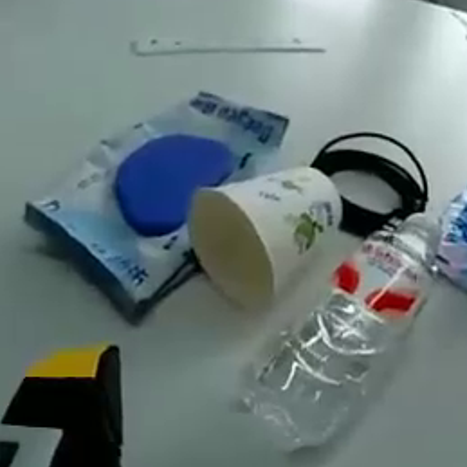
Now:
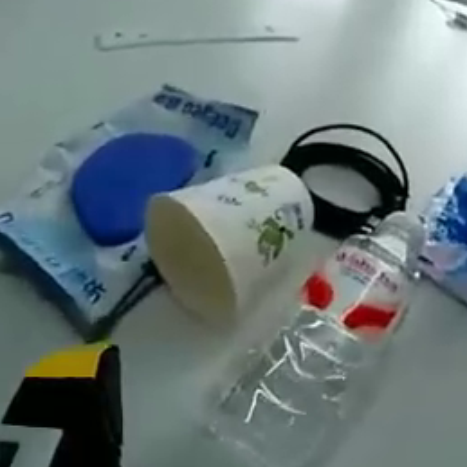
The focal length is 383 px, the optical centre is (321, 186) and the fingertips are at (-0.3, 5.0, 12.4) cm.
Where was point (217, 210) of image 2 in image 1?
[259, 203]
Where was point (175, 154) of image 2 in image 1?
[212, 155]
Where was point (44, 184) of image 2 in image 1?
[89, 177]
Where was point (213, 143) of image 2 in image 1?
[248, 146]
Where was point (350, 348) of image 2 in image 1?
[375, 329]
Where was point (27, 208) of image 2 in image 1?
[74, 198]
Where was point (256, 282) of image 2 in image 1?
[292, 269]
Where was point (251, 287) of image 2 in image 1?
[287, 273]
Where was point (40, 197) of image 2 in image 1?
[86, 188]
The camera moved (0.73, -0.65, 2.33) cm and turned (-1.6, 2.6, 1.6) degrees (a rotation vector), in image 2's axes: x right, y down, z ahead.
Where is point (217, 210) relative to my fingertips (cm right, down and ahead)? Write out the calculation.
Same point in image 1: (259, 203)
Lens distortion: too large to triangulate
Depth ≈ 17.7 cm
Right of the camera = (x − centre x) × depth ÷ focal length = (217 − 321) × 17.7 ÷ 383 = -4.8 cm
Down from the camera = (y − centre y) × depth ÷ focal length = (210 − 186) × 17.7 ÷ 383 = 1.1 cm
Offset = (right, down, depth) − fingertips = (-4.8, 1.1, 17.7) − (-0.3, 5.0, 12.4) = (-4.5, -3.9, 5.3) cm
If I closed now, would that point be between the fingertips? no
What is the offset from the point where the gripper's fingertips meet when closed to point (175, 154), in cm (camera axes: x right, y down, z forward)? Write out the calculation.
Same point in image 1: (212, 155)
Lens distortion: too large to triangulate
Depth ≈ 27.4 cm
Right of the camera ≈ -11.0 cm
Down from the camera ≈ -2.5 cm
Offset = (right, down, depth) − fingertips = (-11.0, -2.5, 27.4) − (-0.3, 5.0, 12.4) = (-10.7, -7.5, 15.0) cm
If I closed now, would that point be between the fingertips? no
